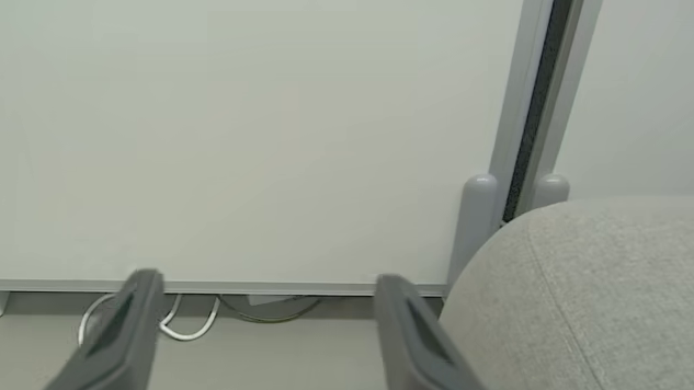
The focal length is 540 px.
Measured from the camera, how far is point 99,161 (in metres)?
0.628

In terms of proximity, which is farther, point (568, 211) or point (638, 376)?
point (568, 211)

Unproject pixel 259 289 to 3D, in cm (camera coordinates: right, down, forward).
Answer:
(-12.2, 13.1, 72.6)

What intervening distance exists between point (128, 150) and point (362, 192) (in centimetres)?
28.6

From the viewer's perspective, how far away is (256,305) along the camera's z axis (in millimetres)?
791

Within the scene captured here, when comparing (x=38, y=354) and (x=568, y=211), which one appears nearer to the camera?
(x=568, y=211)

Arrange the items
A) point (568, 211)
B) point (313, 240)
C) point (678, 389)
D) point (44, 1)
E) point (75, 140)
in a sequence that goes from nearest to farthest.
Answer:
point (678, 389) < point (568, 211) < point (44, 1) < point (75, 140) < point (313, 240)

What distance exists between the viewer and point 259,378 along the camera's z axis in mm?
671

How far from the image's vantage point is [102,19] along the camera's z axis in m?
0.558

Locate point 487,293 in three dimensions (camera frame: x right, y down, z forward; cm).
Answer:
(9.0, 6.5, 36.0)

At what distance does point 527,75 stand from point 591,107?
0.085 m

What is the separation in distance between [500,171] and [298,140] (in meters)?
0.241

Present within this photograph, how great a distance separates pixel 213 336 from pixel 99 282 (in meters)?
0.178

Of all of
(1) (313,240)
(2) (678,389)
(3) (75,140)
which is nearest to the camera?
(2) (678,389)

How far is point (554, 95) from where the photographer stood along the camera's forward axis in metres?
0.635

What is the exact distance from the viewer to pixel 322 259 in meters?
0.712

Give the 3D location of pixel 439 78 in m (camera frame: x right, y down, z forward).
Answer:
(0.095, -0.123, 0.613)

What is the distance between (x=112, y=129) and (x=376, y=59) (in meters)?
0.310

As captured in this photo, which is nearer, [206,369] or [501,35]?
[501,35]

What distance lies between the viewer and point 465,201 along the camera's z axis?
2.233 feet

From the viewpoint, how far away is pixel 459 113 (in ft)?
2.077

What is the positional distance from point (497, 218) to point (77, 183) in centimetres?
52.9

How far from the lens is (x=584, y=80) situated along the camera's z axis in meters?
0.626
